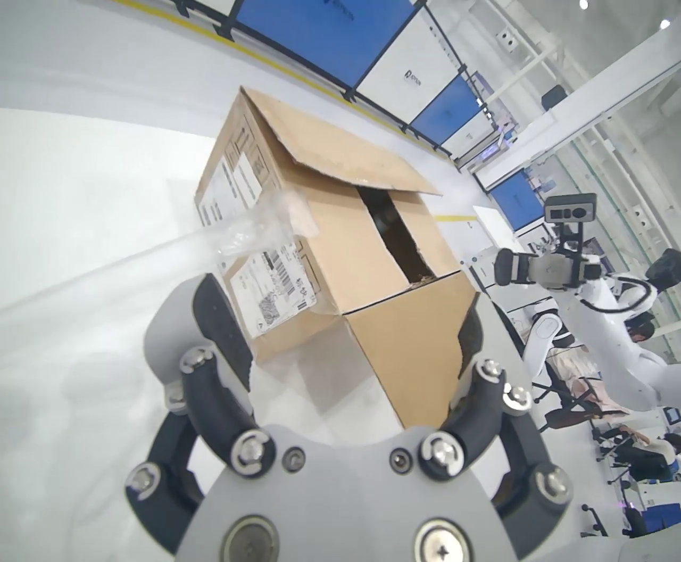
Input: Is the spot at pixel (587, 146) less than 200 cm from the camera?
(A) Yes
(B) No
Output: (B) No
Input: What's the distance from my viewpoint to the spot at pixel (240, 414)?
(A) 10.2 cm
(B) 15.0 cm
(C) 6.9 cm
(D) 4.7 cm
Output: (C) 6.9 cm
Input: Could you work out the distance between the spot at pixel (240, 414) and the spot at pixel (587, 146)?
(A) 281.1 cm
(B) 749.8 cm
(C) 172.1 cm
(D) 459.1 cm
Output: (B) 749.8 cm
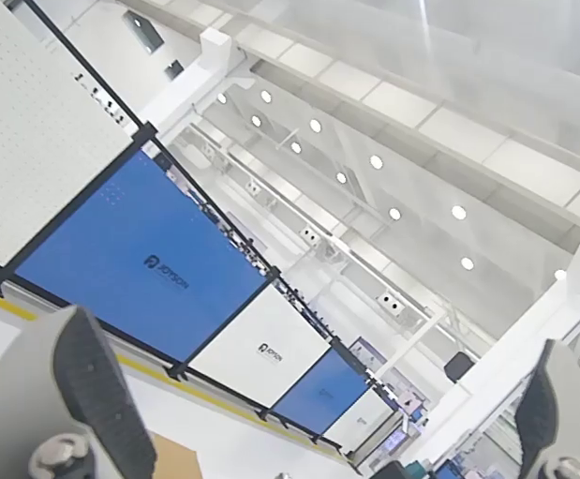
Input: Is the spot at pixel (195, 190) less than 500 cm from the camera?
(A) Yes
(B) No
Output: (A) Yes
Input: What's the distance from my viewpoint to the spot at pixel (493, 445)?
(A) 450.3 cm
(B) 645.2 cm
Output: (B) 645.2 cm
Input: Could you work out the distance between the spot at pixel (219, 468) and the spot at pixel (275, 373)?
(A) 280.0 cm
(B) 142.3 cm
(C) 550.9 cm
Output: (B) 142.3 cm
